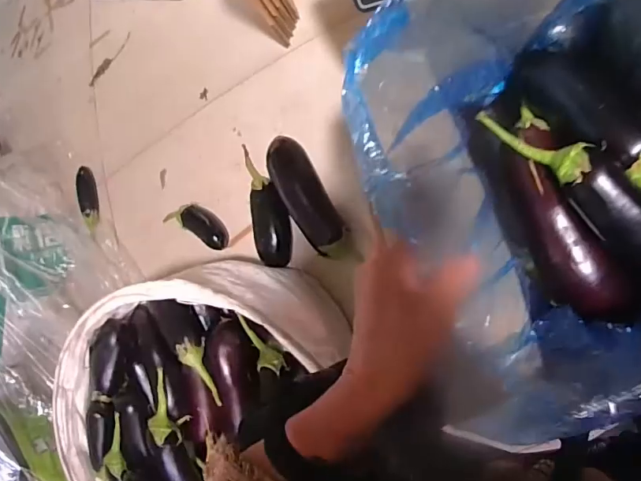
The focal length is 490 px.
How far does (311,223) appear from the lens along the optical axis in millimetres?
786

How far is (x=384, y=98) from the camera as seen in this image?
31.8 cm

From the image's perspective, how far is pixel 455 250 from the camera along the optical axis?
322 mm

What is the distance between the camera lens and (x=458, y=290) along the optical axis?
313 mm

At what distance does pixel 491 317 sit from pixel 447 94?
0.604 ft

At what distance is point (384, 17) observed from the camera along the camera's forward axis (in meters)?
0.319

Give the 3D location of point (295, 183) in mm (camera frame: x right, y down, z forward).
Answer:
(-43, -92, 800)

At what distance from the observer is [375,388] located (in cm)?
28.3

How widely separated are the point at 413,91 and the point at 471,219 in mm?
106

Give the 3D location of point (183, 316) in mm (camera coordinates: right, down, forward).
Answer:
(-223, 122, 752)

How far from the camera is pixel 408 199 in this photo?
1.014ft

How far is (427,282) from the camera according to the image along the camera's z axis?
303 millimetres

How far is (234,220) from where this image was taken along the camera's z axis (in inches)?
35.98

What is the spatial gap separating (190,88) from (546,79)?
2.612 ft

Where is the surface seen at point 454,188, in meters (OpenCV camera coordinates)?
(0.096, -0.037, 0.337)
